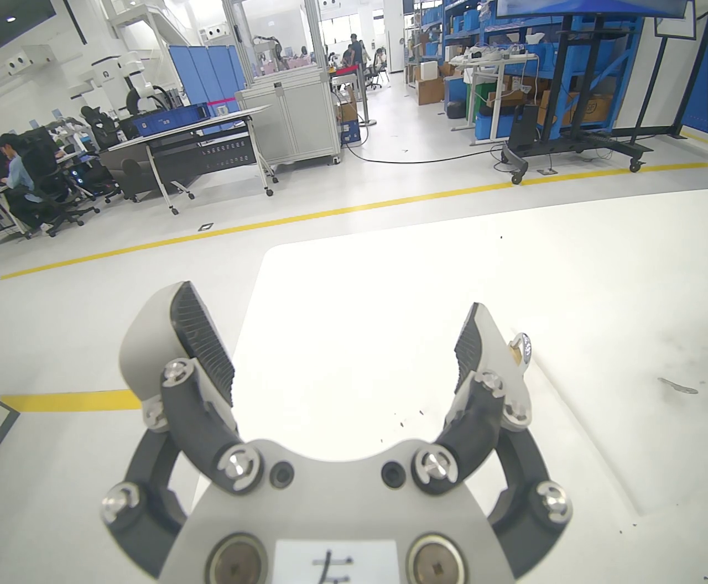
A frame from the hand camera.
| pixel (573, 50) distance from lens | 1.82 m. |
| pixel (86, 455) depth (from camera) | 1.01 m. |
| camera proximity pixel (279, 421) vs pixel (308, 4) | Pixel (279, 421). |
| estimated depth of pixel (306, 17) | 2.25 m. |
| pixel (306, 17)–pixel (86, 455) distance | 3.50 m. |
| pixel (156, 142) / pixel (573, 50) distance | 3.60 m. |
| est. distance pixel (279, 421) to pixel (308, 4) | 3.18 m. |
| range to pixel (108, 116) | 2.74 m. |
